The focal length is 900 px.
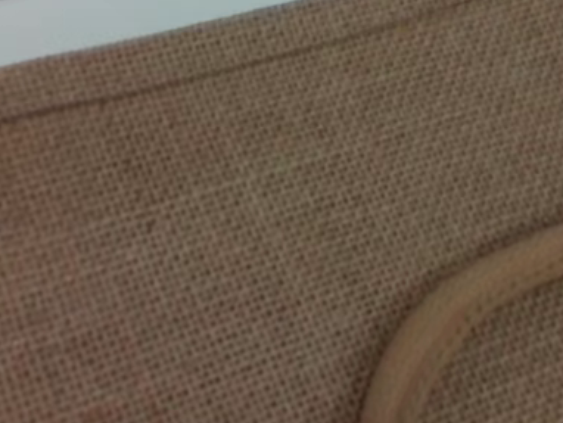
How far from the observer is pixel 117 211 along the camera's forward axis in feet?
0.72

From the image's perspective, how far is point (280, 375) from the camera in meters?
0.21

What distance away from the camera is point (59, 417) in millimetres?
199

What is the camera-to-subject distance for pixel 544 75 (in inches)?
10.23

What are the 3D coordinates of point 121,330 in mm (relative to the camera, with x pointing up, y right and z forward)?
(-28, -37, 209)

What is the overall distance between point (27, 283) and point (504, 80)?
5.61 inches

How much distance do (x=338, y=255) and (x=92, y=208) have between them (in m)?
0.06

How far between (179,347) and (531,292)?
0.299 ft

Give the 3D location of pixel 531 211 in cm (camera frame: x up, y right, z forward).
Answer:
(0.0, 6.6, 24.1)

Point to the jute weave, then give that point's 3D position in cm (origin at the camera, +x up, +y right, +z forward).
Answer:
(174,257), at (-1.1, -2.6, 21.9)

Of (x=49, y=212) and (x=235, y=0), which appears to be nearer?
(x=49, y=212)

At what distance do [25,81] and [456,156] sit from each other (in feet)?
0.38

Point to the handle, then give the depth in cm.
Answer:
(403, 417), 20.8 cm

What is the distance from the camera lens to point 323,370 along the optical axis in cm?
21.4

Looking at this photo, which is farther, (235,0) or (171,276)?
(235,0)

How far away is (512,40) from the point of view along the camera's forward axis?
0.26m

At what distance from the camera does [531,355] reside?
226mm

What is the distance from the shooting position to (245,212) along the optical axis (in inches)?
8.90
